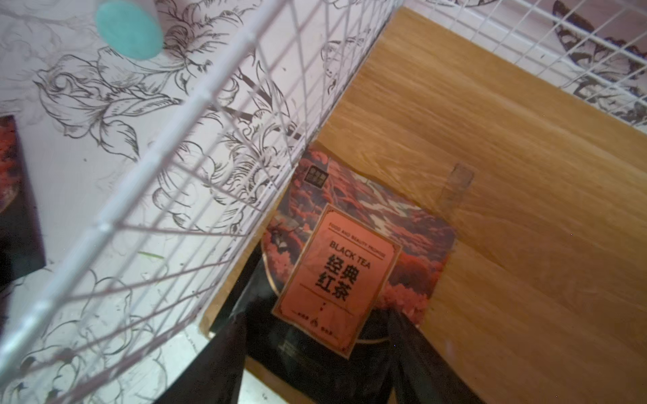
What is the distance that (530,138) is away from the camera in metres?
0.114

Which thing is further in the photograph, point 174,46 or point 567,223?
point 174,46

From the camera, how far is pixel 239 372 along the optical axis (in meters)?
0.089

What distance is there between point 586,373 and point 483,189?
8.0cm

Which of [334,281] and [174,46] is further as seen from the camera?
[174,46]

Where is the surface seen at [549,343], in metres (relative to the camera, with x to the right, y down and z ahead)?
(0.099, 0.057, 0.097)

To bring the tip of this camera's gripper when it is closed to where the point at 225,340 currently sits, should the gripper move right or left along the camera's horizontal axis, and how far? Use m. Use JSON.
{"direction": "left", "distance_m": 0.033}

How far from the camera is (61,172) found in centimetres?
12.3

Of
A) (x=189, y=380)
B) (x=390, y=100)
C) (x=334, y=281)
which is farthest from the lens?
(x=390, y=100)

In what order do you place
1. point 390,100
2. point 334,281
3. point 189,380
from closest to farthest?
point 189,380 < point 334,281 < point 390,100

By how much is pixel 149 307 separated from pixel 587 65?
10.75 inches

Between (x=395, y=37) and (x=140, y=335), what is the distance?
0.194m

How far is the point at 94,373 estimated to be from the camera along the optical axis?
10.6 cm

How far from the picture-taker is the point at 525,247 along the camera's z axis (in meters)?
0.104

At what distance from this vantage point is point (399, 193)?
4.28 inches

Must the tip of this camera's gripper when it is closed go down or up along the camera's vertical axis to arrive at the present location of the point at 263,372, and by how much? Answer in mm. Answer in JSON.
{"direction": "down", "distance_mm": 17}

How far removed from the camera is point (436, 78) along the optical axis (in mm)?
120

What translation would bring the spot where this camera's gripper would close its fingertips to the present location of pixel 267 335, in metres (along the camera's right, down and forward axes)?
(-0.022, 0.003, 0.000)

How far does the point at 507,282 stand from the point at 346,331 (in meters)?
0.075

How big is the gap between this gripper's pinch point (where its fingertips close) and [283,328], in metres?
0.015

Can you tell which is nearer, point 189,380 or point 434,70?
point 189,380

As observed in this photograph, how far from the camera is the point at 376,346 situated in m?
0.095

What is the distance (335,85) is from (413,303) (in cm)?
11.4

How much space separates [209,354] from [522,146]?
159mm

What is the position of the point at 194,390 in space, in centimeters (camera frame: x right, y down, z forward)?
(-3.3, 4.8, 6.1)

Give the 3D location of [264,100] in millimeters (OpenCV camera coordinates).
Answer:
(-31, -52, 131)

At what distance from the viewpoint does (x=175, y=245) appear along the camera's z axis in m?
0.115
